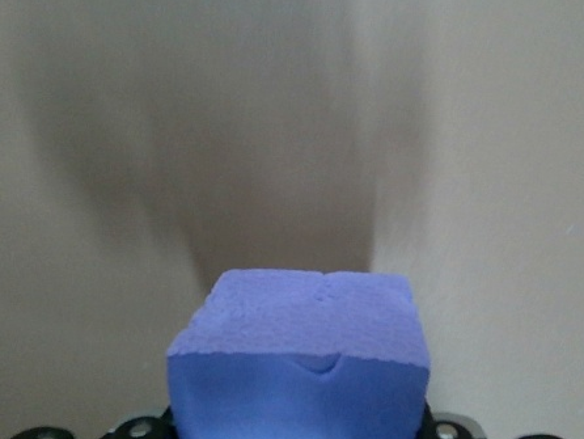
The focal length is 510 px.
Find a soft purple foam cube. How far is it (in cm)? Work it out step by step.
Pixel: (299, 368)
Endpoints: (170, 394), (424, 394)
Apparent size = 424 - 170 = 254 px
Physical size ~ 5.8 cm
Distance from the camera = focal length * physical size / apparent size = 510 * 5.8 / 254 = 11.6 cm
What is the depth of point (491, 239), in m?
0.203
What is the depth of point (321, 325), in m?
0.127
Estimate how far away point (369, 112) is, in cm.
18.8
